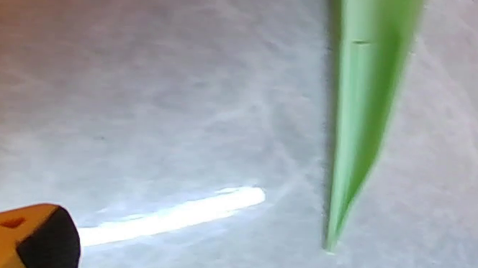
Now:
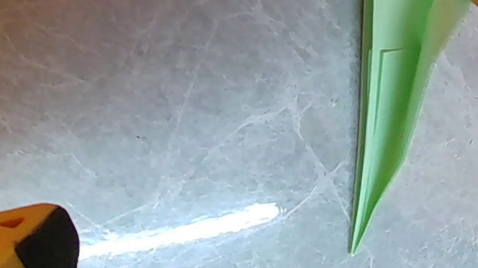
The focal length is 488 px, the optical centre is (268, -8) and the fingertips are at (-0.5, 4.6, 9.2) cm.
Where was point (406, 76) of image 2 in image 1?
[383, 69]
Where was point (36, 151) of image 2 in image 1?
out of view
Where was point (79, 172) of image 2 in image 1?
[39, 175]
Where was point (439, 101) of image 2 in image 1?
[418, 92]
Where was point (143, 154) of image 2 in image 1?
[104, 154]
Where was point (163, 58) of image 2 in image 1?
[122, 55]
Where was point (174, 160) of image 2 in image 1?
[137, 160]
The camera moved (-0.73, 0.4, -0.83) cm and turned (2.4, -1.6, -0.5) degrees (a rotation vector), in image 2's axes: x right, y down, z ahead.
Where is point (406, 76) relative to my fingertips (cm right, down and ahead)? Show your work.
Same point in image 1: (383, 69)
Lens distortion: too large to triangulate
Estimated depth ≈ 21.0 cm
Right of the camera ≈ 6.2 cm
Down from the camera ≈ 3.8 cm
Offset = (right, down, depth) − fingertips = (6.2, 3.8, 21.0) − (-0.5, 4.6, 9.2) = (6.7, -0.8, 11.8) cm
Between the fingers? no
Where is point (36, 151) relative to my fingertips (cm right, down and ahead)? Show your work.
Same point in image 1: out of view, so can't triangulate
Estimated depth ≈ 12.8 cm
Right of the camera ≈ -7.0 cm
Down from the camera ≈ 4.8 cm
Offset = (right, down, depth) − fingertips = (-7.0, 4.8, 12.8) − (-0.5, 4.6, 9.2) = (-6.5, 0.2, 3.6) cm
Between the fingers? no
